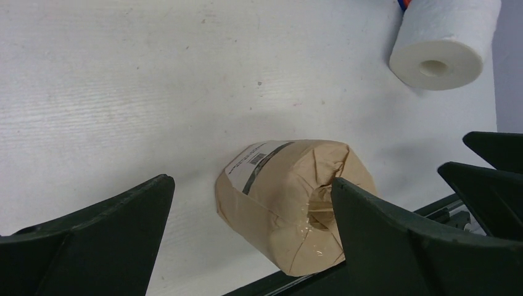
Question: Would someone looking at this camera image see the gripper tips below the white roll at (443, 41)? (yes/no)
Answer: Yes

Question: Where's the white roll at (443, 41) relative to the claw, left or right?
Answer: Right

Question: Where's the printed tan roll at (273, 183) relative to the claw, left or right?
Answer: Right

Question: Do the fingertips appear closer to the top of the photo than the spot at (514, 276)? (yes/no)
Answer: Yes

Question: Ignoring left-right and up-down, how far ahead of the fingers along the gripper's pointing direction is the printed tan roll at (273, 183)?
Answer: 2.5 cm

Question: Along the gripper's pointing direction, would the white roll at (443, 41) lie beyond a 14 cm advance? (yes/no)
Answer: Yes

